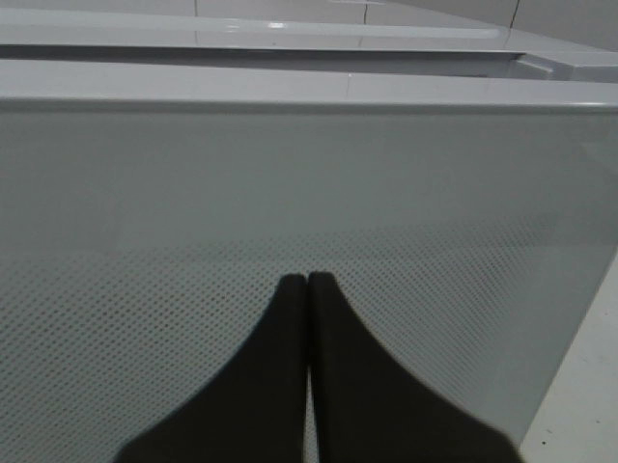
From the lens, the point at (397, 203) is about 13.8 centimeters away.
Looking through the camera, the point at (330, 376) is about 7.5 centimeters away.
Seen from the camera, the point at (379, 149) lies at a depth of 12.8 centimeters.
Going straight from the point at (270, 410) to the point at (191, 206) covers 6.9 centimeters.
The point at (294, 149) lies at roughly 12.1 centimeters from the camera.
Relative to the camera, the point at (270, 410) sits at a depth of 6.3 centimeters.
Seen from the camera, the point at (191, 206) lies at a depth of 12.2 centimeters.
The range from the camera to the point at (337, 397) is 7.1 centimeters.
